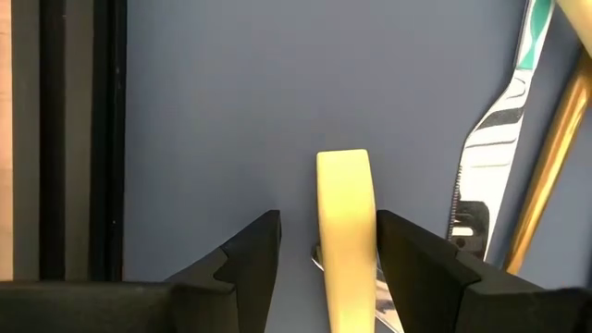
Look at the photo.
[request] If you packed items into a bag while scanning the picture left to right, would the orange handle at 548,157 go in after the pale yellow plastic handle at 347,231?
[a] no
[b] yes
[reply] [b]
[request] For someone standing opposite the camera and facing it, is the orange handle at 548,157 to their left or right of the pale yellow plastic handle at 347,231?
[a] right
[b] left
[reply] [b]
